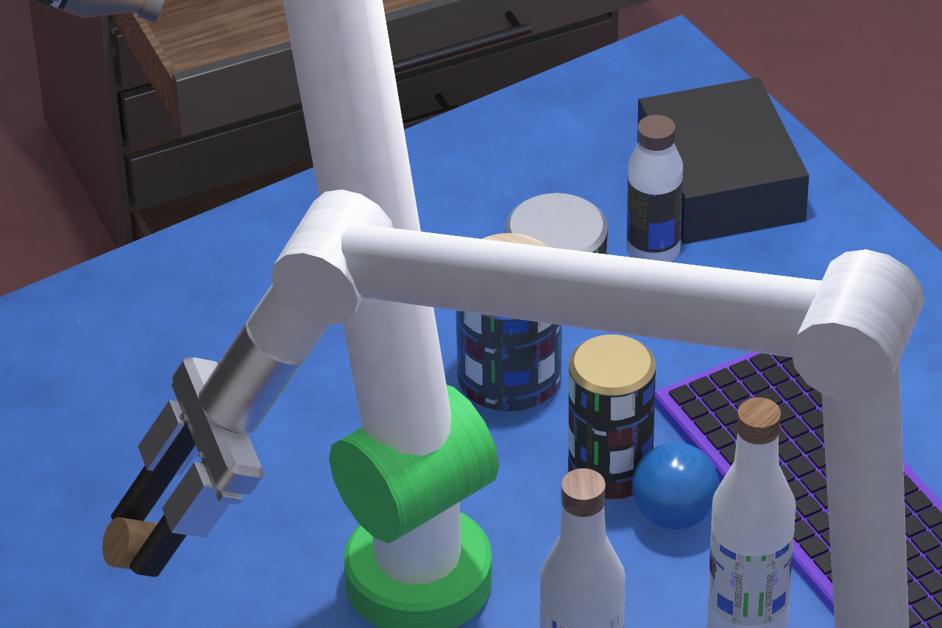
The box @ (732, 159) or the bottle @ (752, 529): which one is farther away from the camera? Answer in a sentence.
My answer is the box.
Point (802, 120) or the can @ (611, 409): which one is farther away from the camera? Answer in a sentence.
My answer is point (802, 120).
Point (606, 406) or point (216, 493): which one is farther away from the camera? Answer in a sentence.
My answer is point (606, 406).
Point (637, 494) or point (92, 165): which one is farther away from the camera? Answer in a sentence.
My answer is point (92, 165).
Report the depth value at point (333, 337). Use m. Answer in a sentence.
Its depth is about 2.83 m.
